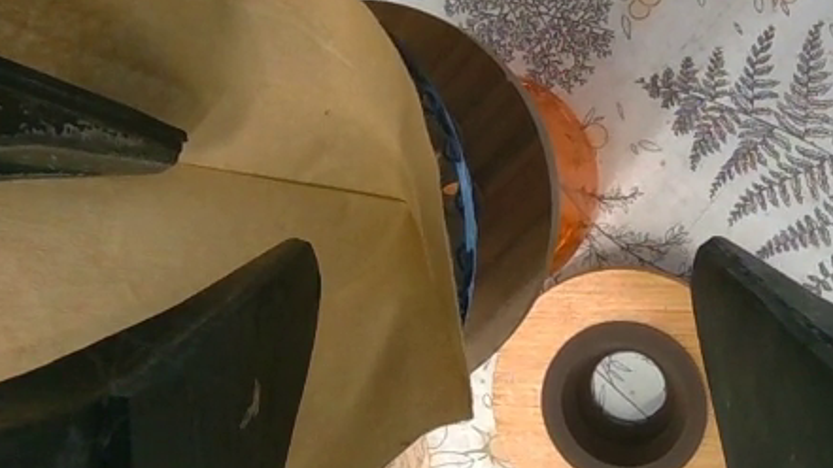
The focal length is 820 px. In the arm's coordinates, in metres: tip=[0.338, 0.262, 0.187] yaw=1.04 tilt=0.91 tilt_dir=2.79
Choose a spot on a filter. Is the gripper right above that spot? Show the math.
Filter: pixel (174, 70)
Where the gripper would land: (546, 236)
Offset right in the picture ≈ -0.054 m
Offset up in the picture ≈ 0.033 m
Picture right, in the arm's axes = (cos(yaw), sin(yaw)) = (cos(1.04), sin(1.04)) = (0.506, 0.862)
Picture up, in the arm's axes = (-sin(yaw), cos(yaw)) = (-0.862, 0.506)
Move = offset right * picture right + offset up * picture up = -0.054 * (0.506, 0.862) + 0.033 * (-0.862, 0.506) = (-0.056, -0.030) m
Target = tip + move = (0.338, 0.262) + (-0.056, -0.030) = (0.282, 0.232) m
Length of the move = sqrt((-0.056)^2 + (-0.030)^2) = 0.064 m
Lined up (within 0.02 m)? 0.064 >= 0.02, so no
